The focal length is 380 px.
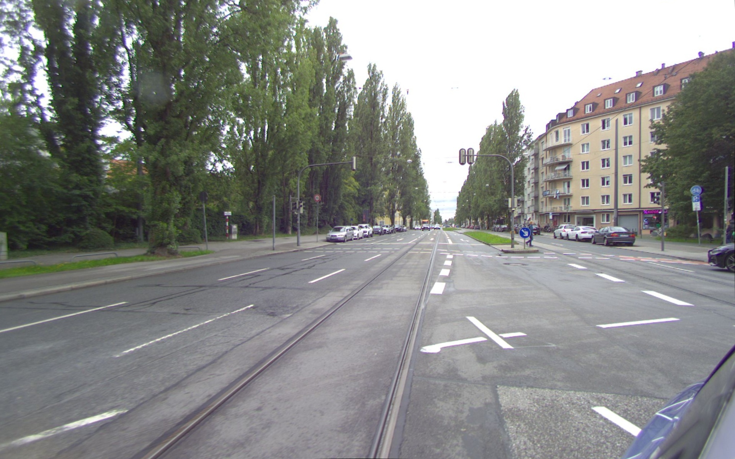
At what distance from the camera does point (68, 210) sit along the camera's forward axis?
1899 centimetres

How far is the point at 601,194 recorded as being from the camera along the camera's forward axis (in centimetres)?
5818

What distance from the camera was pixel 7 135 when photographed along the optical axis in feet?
59.5

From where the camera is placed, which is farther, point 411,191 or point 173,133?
point 411,191

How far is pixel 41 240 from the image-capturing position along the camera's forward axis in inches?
707

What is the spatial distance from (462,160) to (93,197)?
69.1ft

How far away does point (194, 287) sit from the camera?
9.41 metres

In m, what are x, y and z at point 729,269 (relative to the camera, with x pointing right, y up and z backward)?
(11.69, -1.35, -12.13)

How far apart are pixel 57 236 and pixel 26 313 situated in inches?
580

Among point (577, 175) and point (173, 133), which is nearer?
point (173, 133)

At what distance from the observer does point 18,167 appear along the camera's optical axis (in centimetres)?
1715

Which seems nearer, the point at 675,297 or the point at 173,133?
the point at 675,297

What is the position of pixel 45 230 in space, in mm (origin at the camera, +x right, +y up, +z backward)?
(-15195, -231, -18225)

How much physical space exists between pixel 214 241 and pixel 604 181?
5666 centimetres

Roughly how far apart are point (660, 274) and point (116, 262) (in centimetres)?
1796

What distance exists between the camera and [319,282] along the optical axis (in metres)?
9.65

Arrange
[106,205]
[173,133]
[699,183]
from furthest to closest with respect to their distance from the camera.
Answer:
[699,183], [106,205], [173,133]

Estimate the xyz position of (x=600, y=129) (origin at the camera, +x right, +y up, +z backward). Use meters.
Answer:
(36.50, 14.09, -58.26)

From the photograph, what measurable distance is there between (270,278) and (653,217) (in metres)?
61.8

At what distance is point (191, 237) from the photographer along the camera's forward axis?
26.0 m

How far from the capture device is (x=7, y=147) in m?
15.6

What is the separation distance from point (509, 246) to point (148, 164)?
60.4 ft

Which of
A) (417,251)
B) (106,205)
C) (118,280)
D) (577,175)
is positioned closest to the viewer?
(118,280)
